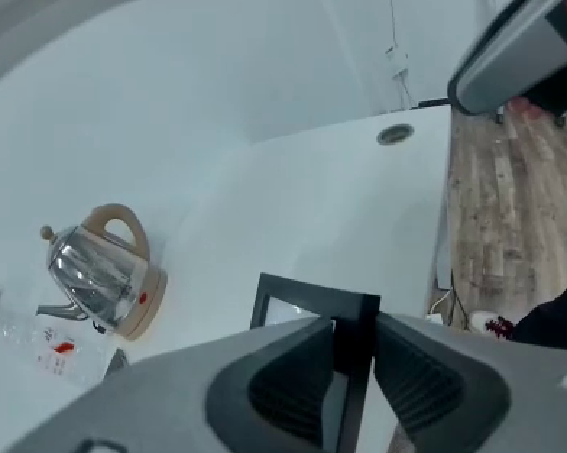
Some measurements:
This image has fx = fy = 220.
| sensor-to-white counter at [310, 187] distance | 14 in |
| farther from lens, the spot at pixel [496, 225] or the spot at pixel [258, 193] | the spot at pixel [496, 225] |
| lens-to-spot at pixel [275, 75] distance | 30 in |
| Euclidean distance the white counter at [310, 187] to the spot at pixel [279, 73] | 27 in |
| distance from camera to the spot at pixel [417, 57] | 53 in |
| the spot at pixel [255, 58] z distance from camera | 27 in |
